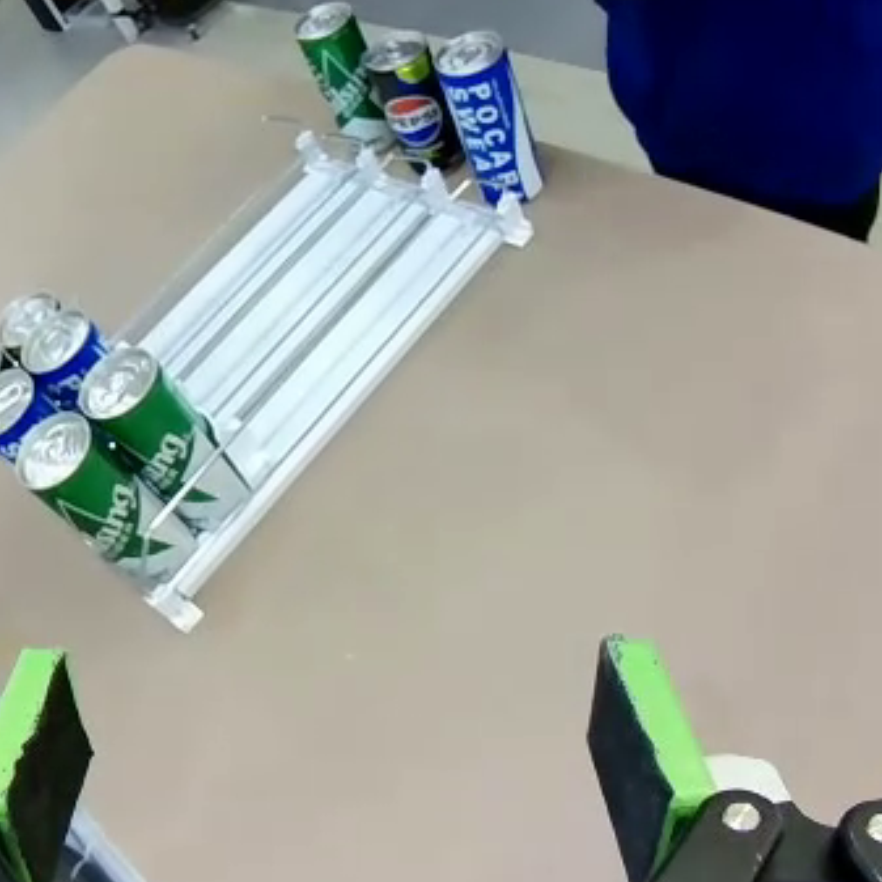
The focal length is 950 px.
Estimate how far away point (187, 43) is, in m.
3.064
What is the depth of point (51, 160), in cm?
103.8
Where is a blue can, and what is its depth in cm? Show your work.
Pixel: (61, 352)
Edge pixels: (42, 393), (82, 317)
Span in the image = √((82 - 42)² + (393 - 317)²) = 86 px
Real span ≈ 5.5 cm
Distance from the camera = focal length × real span / span in the image = 950 × 5.5 / 86 = 60.8 cm
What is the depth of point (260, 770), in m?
0.509
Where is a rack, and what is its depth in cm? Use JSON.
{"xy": [294, 312], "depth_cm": 72.1}
